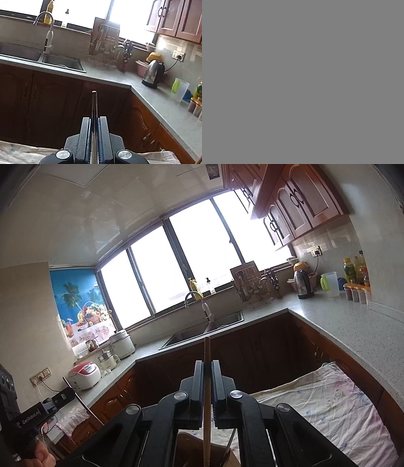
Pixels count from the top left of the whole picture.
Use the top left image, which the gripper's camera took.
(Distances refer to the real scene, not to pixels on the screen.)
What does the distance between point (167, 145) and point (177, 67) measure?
1017 mm

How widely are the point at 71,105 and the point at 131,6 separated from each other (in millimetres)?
1330

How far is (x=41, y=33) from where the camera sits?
1528 mm

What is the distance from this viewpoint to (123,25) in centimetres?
188.6

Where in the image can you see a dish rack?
(105,43)

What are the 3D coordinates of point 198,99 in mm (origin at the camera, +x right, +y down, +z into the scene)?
(727, 132, 1133)

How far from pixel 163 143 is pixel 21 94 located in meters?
0.984

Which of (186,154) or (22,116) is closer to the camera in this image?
(186,154)

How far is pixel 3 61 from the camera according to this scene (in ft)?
3.306

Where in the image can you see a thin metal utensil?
(94,107)

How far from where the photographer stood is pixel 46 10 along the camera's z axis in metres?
1.508

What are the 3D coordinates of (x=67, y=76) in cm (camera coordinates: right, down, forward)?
(-23.1, -3.9, 116.0)

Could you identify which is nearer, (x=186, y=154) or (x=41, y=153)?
(x=41, y=153)

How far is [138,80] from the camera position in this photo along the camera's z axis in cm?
149.8

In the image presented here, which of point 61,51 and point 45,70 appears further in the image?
point 61,51

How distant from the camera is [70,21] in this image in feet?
5.633

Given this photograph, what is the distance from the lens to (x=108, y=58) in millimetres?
1588

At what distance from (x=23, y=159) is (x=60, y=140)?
984 mm

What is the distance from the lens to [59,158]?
75 millimetres

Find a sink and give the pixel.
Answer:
(34, 56)

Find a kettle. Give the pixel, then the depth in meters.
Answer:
[153, 74], 1.380 meters
